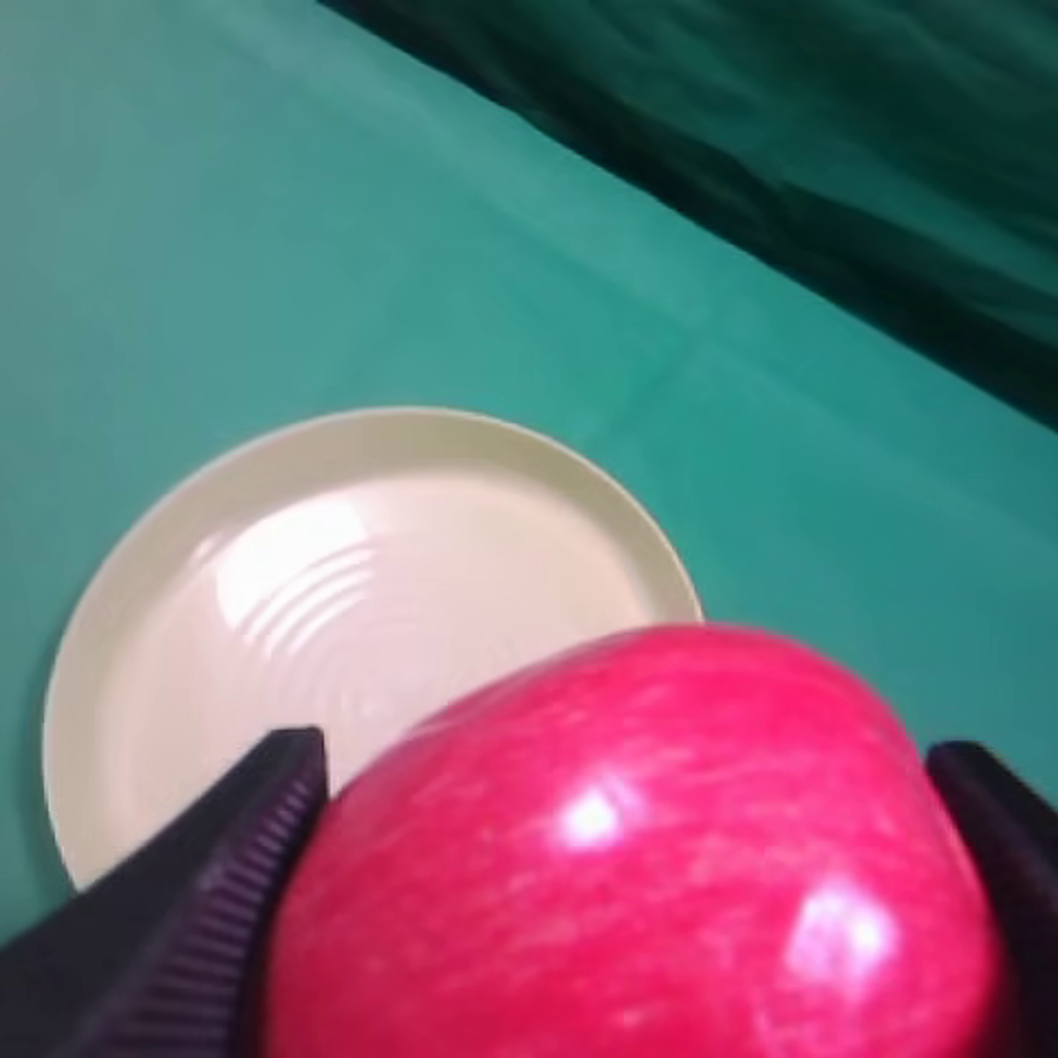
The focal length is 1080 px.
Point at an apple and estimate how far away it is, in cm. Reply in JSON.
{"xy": [675, 843], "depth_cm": 8.3}
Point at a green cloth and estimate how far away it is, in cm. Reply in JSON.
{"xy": [214, 221], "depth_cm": 42.5}
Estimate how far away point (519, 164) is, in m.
0.45
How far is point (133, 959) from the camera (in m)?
0.08
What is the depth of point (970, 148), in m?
0.37
